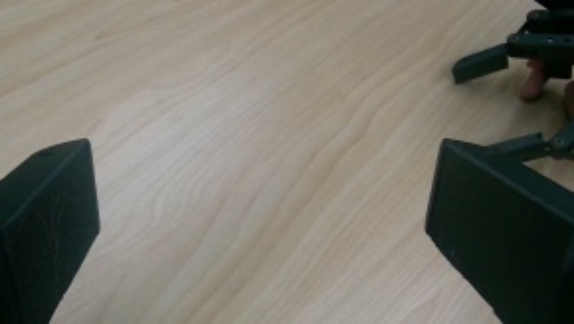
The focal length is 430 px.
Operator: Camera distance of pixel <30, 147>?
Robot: 260 millimeters
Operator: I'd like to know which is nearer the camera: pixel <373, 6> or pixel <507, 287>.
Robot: Pixel <507, 287>
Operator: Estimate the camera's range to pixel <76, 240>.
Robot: 87 millimeters
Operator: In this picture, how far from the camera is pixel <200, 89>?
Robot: 316 millimeters
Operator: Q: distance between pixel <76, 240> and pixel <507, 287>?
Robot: 86 millimeters
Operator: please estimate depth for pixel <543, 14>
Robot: 354 millimeters
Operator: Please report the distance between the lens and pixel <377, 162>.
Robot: 323 millimeters
